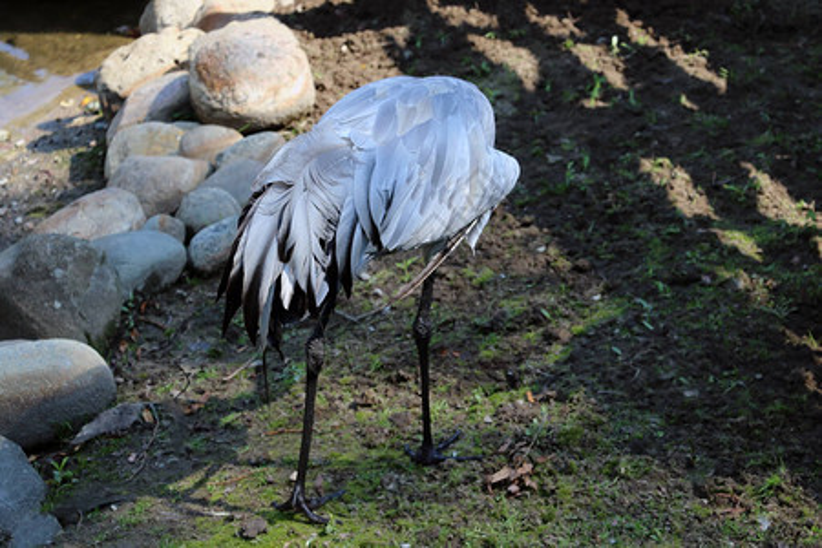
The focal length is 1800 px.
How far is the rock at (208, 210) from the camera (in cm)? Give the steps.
Endpoints: (176, 217), (232, 195)
Actual size ≈ 36.1 cm
Size in the image = √((232 − 176)² + (217 − 195)²) = 60 px
Distance from the camera = focal length × actual size / size in the image = 1800 × 36.1 / 60 = 1083.0 cm
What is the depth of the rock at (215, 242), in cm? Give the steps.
Endpoints: (229, 217), (206, 275)
Actual size ≈ 35.5 cm
Size in the image = √((229 − 206)² + (275 − 217)²) = 62 px
Distance from the camera = focal length × actual size / size in the image = 1800 × 35.5 / 62 = 1030.6 cm
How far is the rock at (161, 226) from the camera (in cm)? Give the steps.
Endpoints: (145, 221), (186, 234)
Actual size ≈ 25.3 cm
Size in the image = √((186 − 145)² + (234 − 221)²) = 43 px
Distance from the camera = focal length × actual size / size in the image = 1800 × 25.3 / 43 = 1059.1 cm
